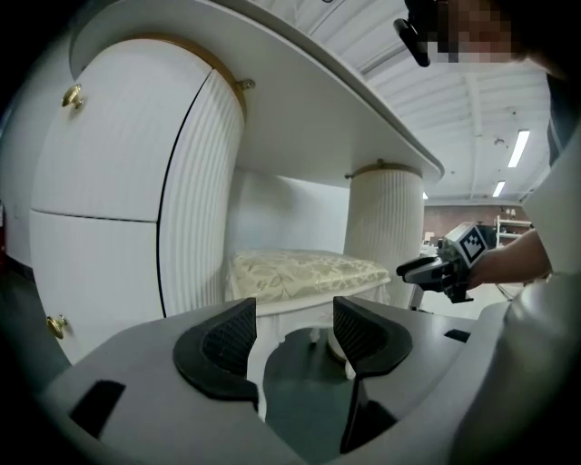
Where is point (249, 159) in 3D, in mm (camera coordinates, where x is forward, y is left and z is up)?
(452, 161, 267)

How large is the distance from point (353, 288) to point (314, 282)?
0.284 feet

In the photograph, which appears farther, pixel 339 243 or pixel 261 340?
pixel 339 243

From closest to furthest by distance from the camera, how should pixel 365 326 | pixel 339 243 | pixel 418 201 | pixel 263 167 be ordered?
pixel 365 326
pixel 418 201
pixel 263 167
pixel 339 243

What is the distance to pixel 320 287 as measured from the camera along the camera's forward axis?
18.9cm

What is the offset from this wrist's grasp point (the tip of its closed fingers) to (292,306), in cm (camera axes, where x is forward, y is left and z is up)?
(5.7, 0.9, -4.4)

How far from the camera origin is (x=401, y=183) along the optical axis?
1.113 ft

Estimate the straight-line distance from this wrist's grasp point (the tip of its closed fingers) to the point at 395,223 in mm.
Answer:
385

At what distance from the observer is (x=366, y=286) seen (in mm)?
238

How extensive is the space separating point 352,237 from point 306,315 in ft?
1.101

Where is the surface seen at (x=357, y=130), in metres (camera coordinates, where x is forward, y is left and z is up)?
(0.258, -0.148, 0.238)

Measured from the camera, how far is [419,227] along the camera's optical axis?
0.330 meters

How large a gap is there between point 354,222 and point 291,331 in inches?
15.11

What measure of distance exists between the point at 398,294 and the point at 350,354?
40.2cm

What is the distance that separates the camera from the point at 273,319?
0.159 metres

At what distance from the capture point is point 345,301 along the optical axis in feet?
0.264

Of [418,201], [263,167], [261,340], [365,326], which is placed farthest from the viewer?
[263,167]

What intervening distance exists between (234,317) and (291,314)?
133 mm

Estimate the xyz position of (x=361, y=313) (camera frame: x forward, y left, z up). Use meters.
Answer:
(0.060, -0.035, -0.042)

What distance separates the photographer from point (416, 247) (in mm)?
328

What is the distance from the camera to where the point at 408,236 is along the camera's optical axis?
333 millimetres

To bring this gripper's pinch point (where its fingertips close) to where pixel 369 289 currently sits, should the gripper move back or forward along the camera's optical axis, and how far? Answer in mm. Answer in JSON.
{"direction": "forward", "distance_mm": 134}

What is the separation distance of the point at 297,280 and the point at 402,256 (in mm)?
348

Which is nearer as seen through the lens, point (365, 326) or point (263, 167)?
point (365, 326)

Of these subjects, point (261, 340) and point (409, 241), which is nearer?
point (261, 340)

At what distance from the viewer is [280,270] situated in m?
0.196

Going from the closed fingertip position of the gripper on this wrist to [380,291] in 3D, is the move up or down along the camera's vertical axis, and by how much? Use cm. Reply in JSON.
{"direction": "down", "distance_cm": 8.3}
